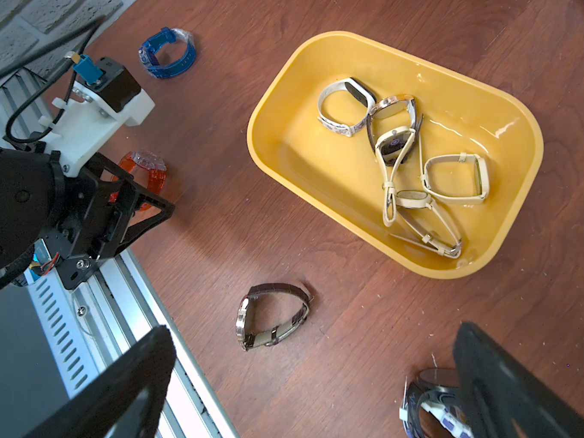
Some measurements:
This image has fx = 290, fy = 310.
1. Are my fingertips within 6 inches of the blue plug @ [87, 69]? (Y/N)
N.
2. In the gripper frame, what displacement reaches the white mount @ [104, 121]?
Left 6.9 inches / up 0.9 inches / forward 6.6 inches.
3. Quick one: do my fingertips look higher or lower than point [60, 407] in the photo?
Higher.
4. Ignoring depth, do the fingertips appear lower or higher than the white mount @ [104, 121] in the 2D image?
Lower.
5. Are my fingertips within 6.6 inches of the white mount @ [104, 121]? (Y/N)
N.
